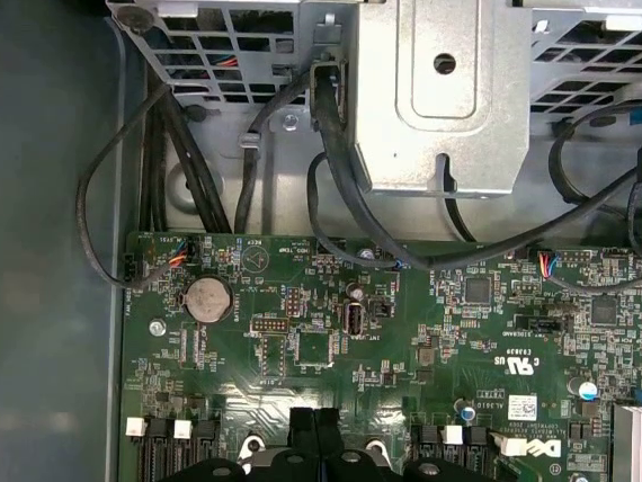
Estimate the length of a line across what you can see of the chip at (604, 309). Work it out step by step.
Actual span: about 1.3 cm
Endpoints: (604, 296), (604, 324)
Apparent span = 324 - 296 = 28 px
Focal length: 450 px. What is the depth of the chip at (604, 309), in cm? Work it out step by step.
Distance from the camera = focal length * actual span / apparent span = 450 * 1.3 / 28 = 20.9 cm
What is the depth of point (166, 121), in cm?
21.2
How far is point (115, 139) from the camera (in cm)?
17.8
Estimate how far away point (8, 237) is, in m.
0.127
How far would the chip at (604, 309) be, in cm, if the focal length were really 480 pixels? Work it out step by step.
Distance from the camera = focal length * actual span / apparent span = 480 * 1.3 / 28 = 22.3 cm
